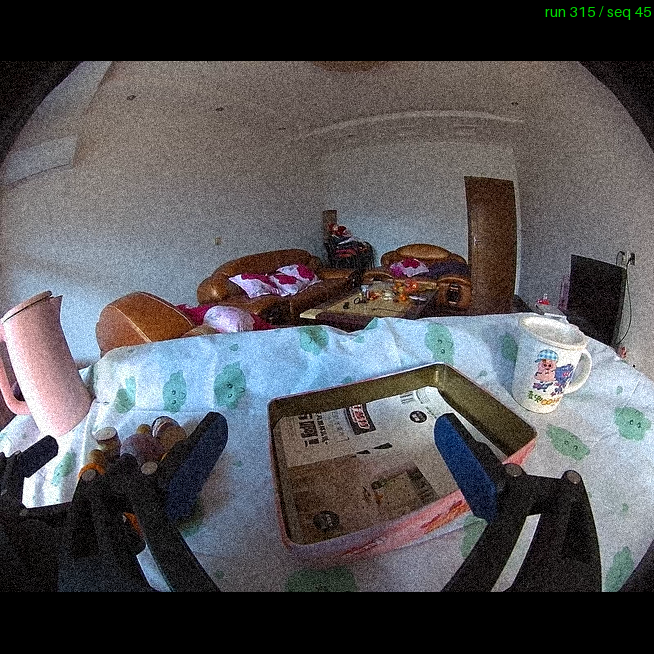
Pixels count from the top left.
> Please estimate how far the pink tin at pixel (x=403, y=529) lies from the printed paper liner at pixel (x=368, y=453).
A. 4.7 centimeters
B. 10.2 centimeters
B.
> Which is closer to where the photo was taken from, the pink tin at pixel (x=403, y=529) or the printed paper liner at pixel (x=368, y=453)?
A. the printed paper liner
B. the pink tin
B.
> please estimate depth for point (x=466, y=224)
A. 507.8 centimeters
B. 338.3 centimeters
B.
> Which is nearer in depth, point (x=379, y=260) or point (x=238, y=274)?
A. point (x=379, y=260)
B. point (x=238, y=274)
B.
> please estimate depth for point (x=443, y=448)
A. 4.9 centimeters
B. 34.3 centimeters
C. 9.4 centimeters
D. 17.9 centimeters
C.
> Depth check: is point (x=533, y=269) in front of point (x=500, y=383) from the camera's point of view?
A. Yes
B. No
B.
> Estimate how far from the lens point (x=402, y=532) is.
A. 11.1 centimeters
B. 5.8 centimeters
A.
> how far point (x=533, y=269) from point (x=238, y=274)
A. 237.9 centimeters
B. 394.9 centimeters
B.
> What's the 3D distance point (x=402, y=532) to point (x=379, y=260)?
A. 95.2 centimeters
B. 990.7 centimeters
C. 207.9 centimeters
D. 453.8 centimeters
D.
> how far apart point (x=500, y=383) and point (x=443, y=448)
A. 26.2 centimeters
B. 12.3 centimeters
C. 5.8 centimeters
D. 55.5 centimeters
A.
